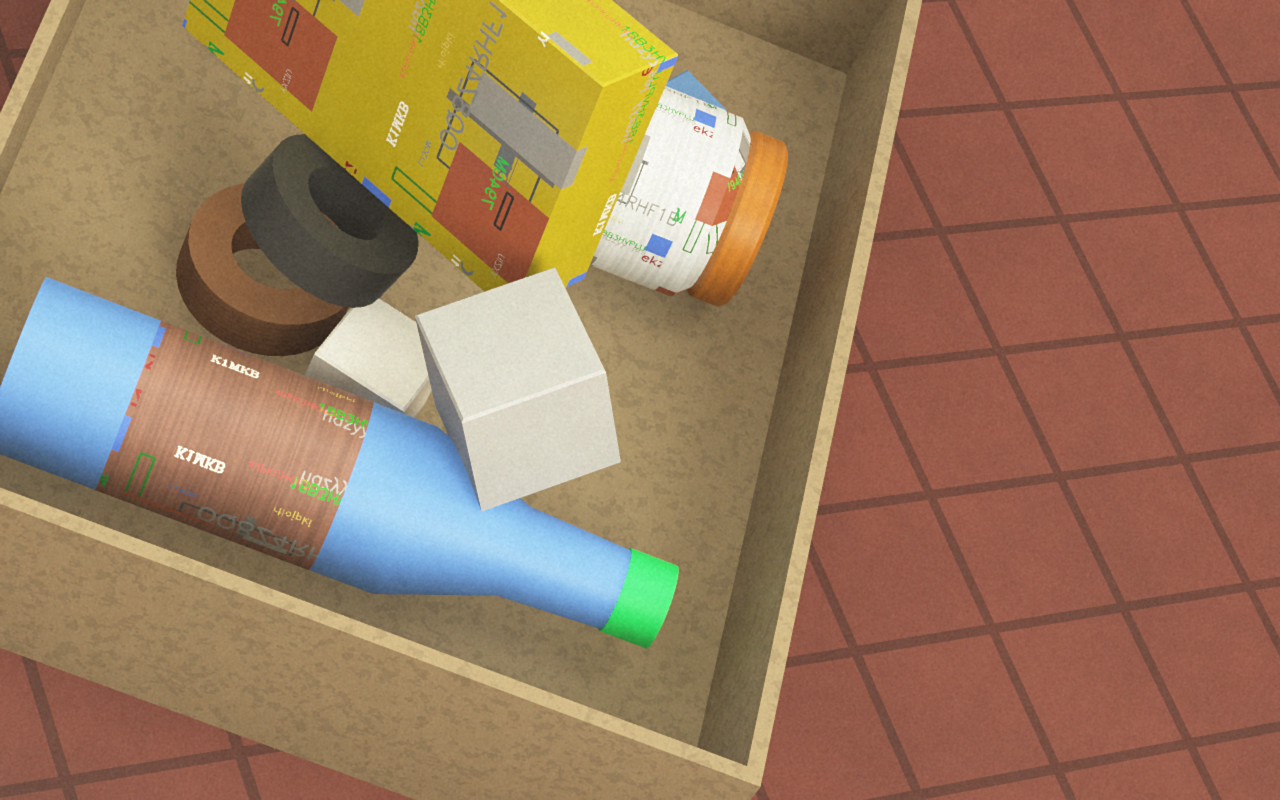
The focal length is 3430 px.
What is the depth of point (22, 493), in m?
1.135
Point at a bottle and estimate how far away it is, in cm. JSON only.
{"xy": [295, 469], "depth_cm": 111.1}
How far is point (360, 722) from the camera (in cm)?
109.4
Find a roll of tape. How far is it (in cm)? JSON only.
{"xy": [311, 240], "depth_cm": 115.1}
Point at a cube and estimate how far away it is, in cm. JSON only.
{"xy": [519, 388], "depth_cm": 109.8}
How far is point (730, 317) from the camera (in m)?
1.288
